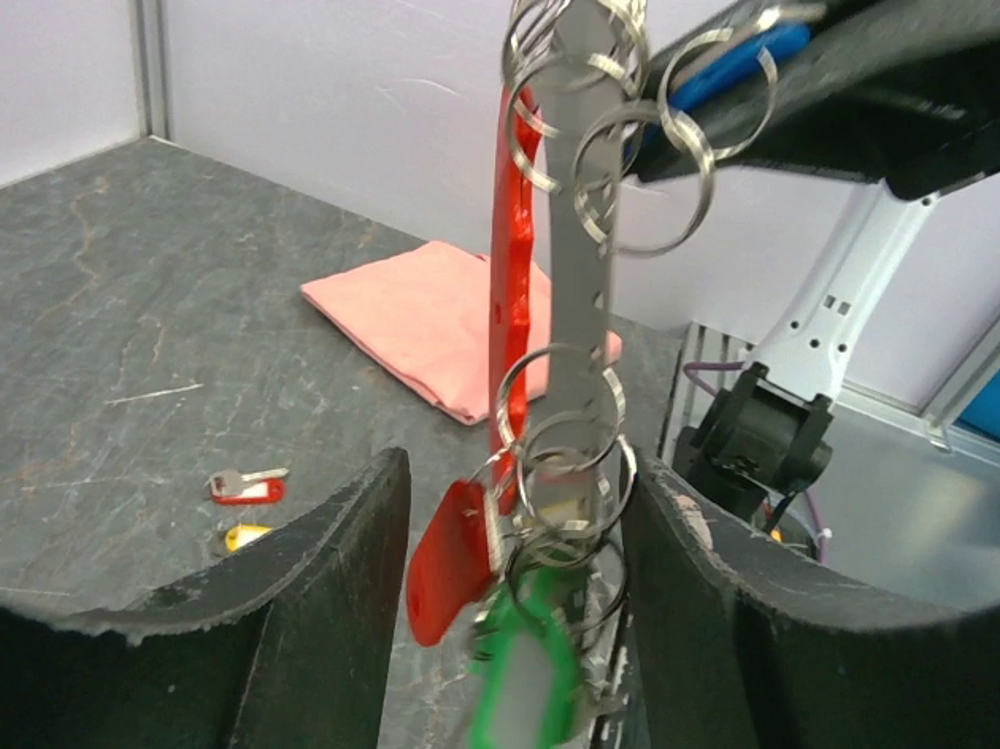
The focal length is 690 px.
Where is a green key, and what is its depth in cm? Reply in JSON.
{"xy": [532, 668], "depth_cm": 12.4}
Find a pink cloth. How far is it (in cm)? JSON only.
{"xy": [405, 303], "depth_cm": 67.3}
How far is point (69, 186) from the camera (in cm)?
71.8
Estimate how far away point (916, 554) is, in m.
0.61
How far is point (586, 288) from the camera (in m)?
0.12
